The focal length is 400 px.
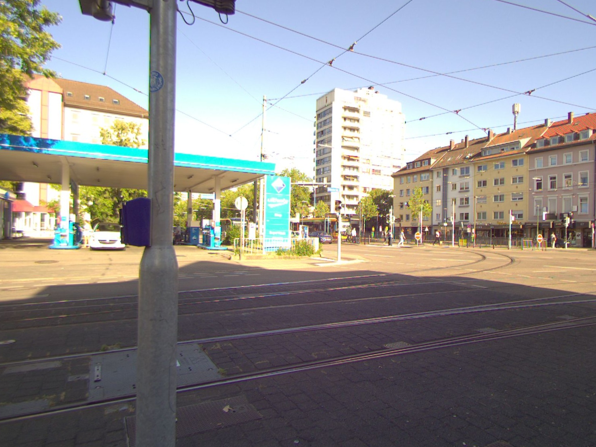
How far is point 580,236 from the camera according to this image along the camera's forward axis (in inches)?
2105

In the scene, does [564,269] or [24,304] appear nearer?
[24,304]

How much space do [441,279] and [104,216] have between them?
49.1 meters

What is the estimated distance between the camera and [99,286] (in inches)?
370

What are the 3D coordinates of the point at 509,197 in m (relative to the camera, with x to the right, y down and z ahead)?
(35.34, -4.20, 63.31)

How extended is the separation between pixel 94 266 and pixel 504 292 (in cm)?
1306

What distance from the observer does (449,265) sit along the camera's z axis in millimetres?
14644

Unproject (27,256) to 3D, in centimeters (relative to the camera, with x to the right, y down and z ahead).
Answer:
(-1078, 126, 1680)

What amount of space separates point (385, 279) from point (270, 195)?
415 inches

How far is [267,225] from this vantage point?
1989cm

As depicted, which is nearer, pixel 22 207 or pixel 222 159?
pixel 222 159

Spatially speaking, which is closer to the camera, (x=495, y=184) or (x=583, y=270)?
(x=583, y=270)

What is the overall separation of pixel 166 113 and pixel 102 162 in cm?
2431

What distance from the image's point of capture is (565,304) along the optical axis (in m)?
7.13

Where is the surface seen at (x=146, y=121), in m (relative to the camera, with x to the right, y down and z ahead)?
(-0.60, -0.39, 1.63)

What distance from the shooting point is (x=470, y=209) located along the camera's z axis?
70.6m

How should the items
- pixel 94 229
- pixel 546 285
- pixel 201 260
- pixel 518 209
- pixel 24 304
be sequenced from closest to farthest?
1. pixel 24 304
2. pixel 546 285
3. pixel 201 260
4. pixel 94 229
5. pixel 518 209

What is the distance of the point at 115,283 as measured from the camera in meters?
9.97

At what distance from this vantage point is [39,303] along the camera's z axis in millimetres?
7198

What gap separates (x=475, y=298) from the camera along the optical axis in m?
7.61

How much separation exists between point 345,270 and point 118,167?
59.2 feet

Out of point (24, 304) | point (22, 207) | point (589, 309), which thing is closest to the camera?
point (589, 309)

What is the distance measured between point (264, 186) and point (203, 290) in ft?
38.6
